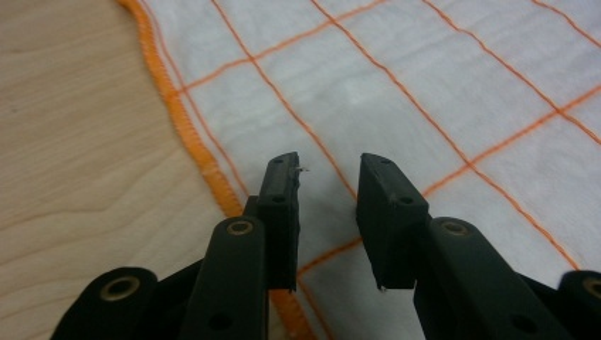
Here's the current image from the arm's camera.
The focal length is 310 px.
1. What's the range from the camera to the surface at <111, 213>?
120 millimeters.
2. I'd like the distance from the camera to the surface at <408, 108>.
Somewhere near 132 millimeters.
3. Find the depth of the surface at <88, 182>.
I'd say 126 millimeters.
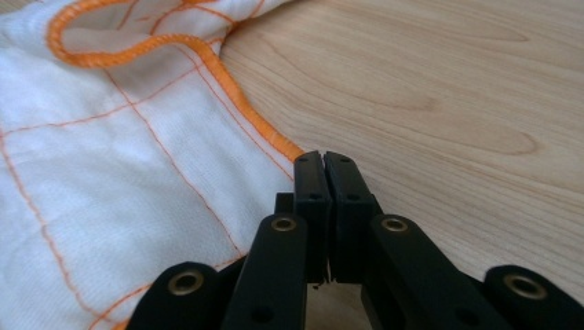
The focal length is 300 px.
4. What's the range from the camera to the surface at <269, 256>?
60 millimeters.
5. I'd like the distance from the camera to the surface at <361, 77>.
Somewhere near 144 millimeters.
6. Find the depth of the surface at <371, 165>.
I'd say 121 millimeters.
